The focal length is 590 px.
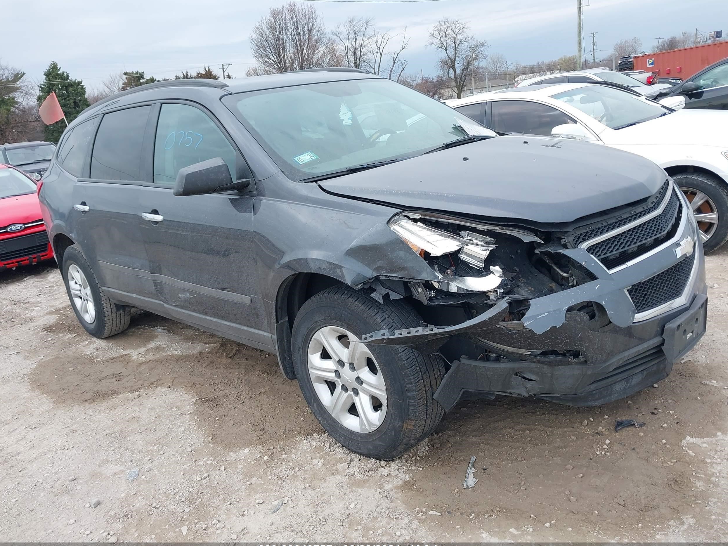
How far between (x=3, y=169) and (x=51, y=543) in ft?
27.6

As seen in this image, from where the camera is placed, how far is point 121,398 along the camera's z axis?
411 cm

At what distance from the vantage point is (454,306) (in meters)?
2.56

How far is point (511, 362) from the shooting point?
8.15 feet

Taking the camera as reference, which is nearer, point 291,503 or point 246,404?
point 291,503

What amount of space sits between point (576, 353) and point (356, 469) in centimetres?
123

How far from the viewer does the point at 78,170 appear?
15.8 feet

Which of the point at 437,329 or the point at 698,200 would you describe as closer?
the point at 437,329

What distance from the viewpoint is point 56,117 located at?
519 inches

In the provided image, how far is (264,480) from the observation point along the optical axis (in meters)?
2.95

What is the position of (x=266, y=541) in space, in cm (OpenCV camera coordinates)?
(-42, 116, 254)

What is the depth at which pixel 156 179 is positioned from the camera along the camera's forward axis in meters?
3.85

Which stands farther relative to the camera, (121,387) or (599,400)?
(121,387)

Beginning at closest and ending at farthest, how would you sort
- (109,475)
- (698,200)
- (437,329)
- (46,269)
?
1. (437,329)
2. (109,475)
3. (698,200)
4. (46,269)

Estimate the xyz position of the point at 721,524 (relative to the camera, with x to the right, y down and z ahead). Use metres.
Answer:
(1.38, 0.98, 2.29)

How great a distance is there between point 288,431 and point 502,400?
124 centimetres

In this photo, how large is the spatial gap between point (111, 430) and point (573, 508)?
8.98 ft

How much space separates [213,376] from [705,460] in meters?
3.06

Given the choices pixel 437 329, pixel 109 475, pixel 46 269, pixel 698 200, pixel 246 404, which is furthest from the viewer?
pixel 46 269

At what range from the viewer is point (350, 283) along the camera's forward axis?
8.49 feet

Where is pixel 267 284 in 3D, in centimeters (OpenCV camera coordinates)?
(-52, 6, 313)

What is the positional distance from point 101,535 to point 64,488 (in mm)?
552

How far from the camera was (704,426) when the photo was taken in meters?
2.89
